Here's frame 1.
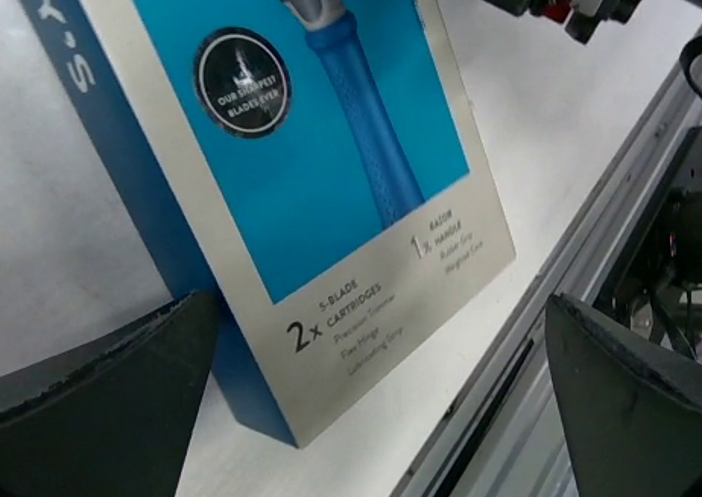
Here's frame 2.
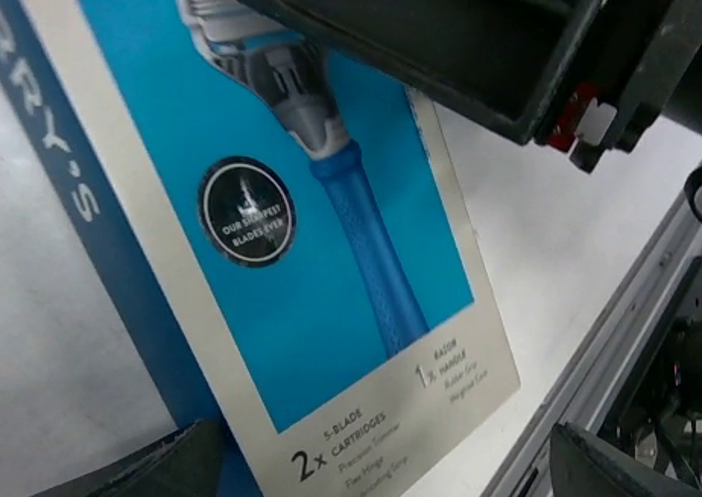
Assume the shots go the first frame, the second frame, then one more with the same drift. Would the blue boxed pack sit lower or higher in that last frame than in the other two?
lower

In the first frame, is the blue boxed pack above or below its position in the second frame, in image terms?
above

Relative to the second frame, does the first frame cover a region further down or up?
down

